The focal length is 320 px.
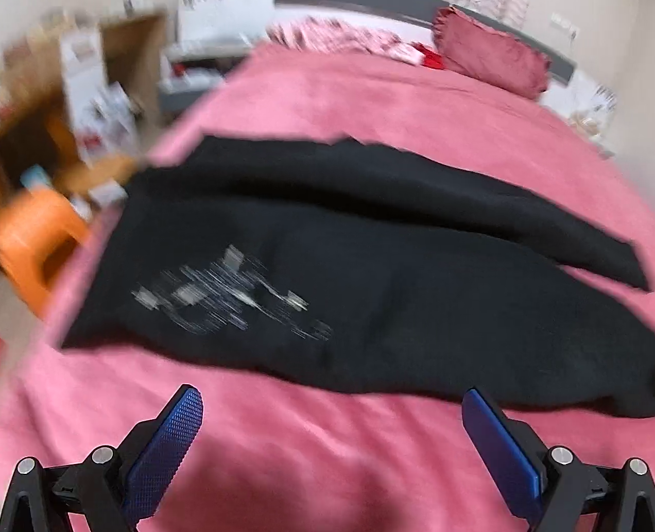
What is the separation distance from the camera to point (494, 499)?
0.160 m

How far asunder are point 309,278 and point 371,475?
0.512 ft

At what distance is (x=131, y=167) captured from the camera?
2.700ft

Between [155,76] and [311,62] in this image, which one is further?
[155,76]

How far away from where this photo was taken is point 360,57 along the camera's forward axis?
107.3 cm

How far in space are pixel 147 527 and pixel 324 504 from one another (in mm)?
121

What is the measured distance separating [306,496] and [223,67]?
6.179 ft

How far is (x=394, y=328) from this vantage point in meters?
0.240

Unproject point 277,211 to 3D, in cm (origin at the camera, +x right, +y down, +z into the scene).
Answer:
(-4.8, -5.2, 29.8)

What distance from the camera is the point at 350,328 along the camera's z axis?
23.4cm

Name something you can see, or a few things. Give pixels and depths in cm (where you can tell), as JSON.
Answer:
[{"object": "orange stool", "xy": [35, 240]}, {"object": "pink bedspread", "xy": [333, 472], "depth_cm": 17.4}]

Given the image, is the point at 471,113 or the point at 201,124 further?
the point at 471,113

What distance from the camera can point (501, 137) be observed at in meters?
0.646

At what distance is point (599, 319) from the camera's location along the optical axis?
272 mm

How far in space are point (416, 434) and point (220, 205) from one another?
0.872 ft

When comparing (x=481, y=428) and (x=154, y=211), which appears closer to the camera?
(x=481, y=428)

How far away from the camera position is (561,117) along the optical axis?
1.426 meters

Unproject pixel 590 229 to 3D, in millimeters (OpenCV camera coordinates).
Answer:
(435, -75, 392)
